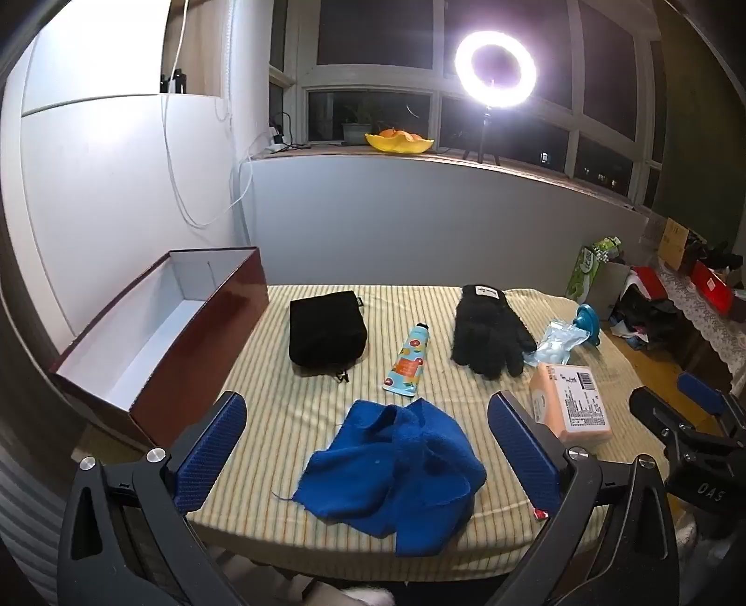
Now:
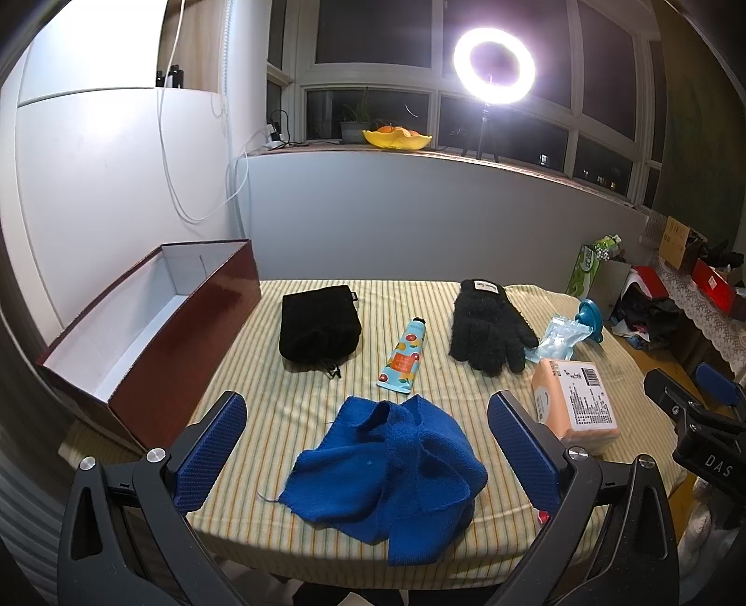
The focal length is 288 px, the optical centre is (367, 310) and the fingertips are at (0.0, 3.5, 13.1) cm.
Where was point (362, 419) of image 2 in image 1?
[370, 421]
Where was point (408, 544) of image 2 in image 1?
[413, 537]
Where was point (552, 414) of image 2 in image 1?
[548, 416]
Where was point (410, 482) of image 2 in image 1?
[415, 480]
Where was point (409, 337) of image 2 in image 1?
[412, 342]
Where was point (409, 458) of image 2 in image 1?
[414, 457]
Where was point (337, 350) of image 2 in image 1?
[344, 355]
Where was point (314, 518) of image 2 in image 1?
[326, 514]
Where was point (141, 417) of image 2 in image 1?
[159, 423]
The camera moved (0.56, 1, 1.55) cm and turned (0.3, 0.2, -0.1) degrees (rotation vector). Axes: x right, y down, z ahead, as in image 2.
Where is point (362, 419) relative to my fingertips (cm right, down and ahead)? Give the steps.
Same point in image 1: (370, 421)
Lens distortion: small
Corrected for the turn = (370, 421) rotated by (-0.3, -0.2, 0.1) degrees = (369, 423)
Disparity in x = 369 − 362 = 7 px, too small to triangulate
Depth ≈ 24.7 cm
Right of the camera ≈ -0.4 cm
Down from the camera ≈ 9.9 cm
Offset = (right, down, depth) − fingertips = (-0.4, 9.9, 24.7) − (0.0, 3.5, 13.1) = (-0.4, 6.4, 11.6) cm
If I closed now, would that point be between the fingertips? no
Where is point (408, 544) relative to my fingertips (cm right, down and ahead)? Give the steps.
Same point in image 1: (413, 537)
Lens distortion: too large to triangulate
Depth ≈ 14.9 cm
Right of the camera ≈ 2.8 cm
Down from the camera ≈ 16.3 cm
Offset = (right, down, depth) − fingertips = (2.8, 16.3, 14.9) − (0.0, 3.5, 13.1) = (2.8, 12.8, 1.8) cm
If I closed now, would that point be between the fingertips? no
